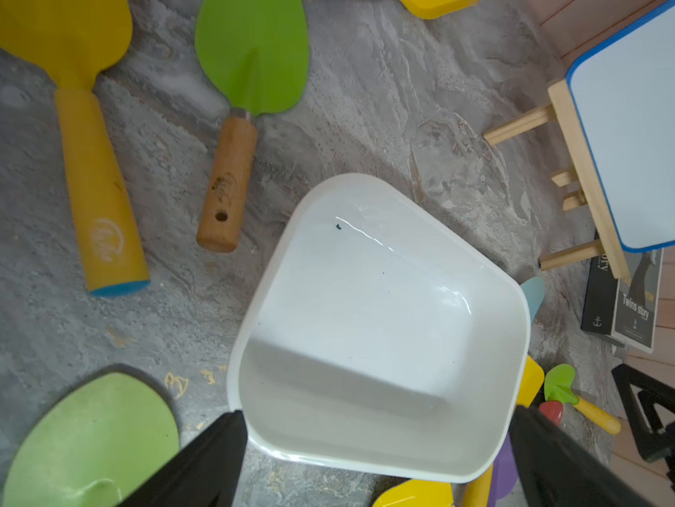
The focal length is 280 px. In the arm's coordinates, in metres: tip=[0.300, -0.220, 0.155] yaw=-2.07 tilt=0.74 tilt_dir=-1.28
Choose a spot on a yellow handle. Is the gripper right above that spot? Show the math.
Yellow handle: at (114, 266)
Spot straight below the gripper: (278, 337)
Gap right in the picture ≈ -0.087 m
Gap up in the picture ≈ 0.049 m
Picture right, in the arm's axes = (cos(yaw), sin(yaw)) = (cos(-2.07), sin(-2.07)) = (-0.479, -0.878)
Picture up, in the arm's axes = (-sin(yaw), cos(yaw)) = (0.878, -0.479)
Move = gap right × picture right + gap up × picture up = -0.087 × (-0.479, -0.878) + 0.049 × (0.878, -0.479) = (0.085, 0.053) m
Target = tip + move = (0.300, -0.220) + (0.085, 0.053) = (0.385, -0.167) m
Distance to move = √(0.085² + 0.053²) = 0.100 m
Lined up (within 0.02 m)? 0.100 ≥ 0.02, so no
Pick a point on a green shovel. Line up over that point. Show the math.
Green shovel: at (252, 48)
Spot straight below the gripper: (278, 337)
Gap right in the picture ≈ -0.022 m
Gap up in the picture ≈ 0.189 m
Picture right, in the arm's axes = (cos(yaw), sin(yaw)) = (cos(-2.07), sin(-2.07)) = (-0.479, -0.878)
Picture up, in the arm's axes = (-sin(yaw), cos(yaw)) = (0.878, -0.479)
Move = gap right × picture right + gap up × picture up = -0.022 × (-0.479, -0.878) + 0.189 × (0.878, -0.479) = (0.176, -0.071) m
Target = tip + move = (0.300, -0.220) + (0.176, -0.071) = (0.476, -0.291) m
Distance to move = √(0.176² + (-0.071)²) = 0.190 m
Lined up to begin with (within 0.02 m)? 0.190 ≥ 0.02, so no
